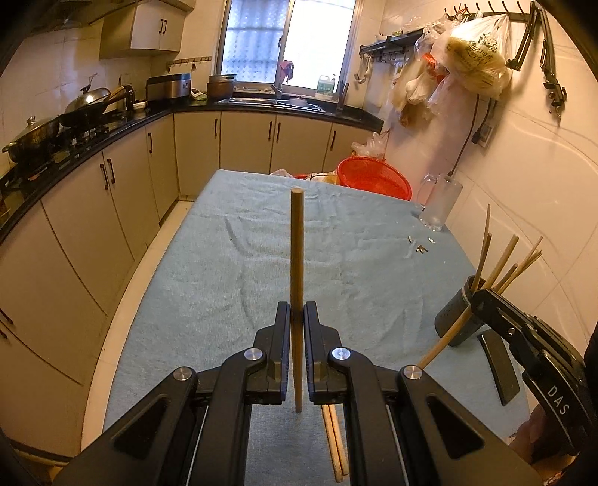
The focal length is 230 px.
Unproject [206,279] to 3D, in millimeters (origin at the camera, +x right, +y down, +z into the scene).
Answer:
(-138, 46, 333)

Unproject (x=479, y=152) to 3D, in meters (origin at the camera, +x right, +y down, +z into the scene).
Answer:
(0.626, -0.332, 0.545)

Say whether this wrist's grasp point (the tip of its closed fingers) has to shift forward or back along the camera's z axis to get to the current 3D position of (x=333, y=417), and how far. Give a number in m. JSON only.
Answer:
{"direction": "forward", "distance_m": 0.077}

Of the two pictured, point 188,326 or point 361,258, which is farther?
point 361,258

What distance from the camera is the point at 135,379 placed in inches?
7.61

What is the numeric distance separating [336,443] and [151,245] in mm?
1523

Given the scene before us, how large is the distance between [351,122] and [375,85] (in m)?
0.455

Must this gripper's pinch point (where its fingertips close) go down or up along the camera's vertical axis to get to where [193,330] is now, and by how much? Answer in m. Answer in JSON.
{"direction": "down", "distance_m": 0.071}

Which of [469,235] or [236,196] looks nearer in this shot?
[236,196]

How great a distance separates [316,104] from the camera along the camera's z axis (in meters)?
1.655

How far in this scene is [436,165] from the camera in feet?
2.628

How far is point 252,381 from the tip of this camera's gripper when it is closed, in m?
0.064

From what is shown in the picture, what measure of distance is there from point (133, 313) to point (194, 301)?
3.228 feet

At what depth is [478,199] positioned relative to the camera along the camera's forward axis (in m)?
0.575

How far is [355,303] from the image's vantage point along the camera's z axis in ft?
1.146

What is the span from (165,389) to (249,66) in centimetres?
228.0

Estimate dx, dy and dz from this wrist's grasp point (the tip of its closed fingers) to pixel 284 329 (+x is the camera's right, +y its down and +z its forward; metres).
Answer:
(-0.005, 0.001, -0.033)

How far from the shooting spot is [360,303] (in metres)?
0.348

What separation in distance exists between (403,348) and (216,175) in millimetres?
589

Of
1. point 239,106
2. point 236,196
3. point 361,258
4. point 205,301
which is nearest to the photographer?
point 205,301

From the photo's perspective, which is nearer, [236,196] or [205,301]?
[205,301]

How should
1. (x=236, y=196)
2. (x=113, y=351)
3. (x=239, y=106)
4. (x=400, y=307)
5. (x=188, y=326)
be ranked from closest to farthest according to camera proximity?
(x=188, y=326), (x=400, y=307), (x=236, y=196), (x=113, y=351), (x=239, y=106)

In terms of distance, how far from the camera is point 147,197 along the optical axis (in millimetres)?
1170

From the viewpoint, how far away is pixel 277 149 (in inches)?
57.76

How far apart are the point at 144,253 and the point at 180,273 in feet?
3.910

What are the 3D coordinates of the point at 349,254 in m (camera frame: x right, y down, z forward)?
(0.100, 0.010, 0.432)

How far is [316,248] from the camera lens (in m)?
0.431
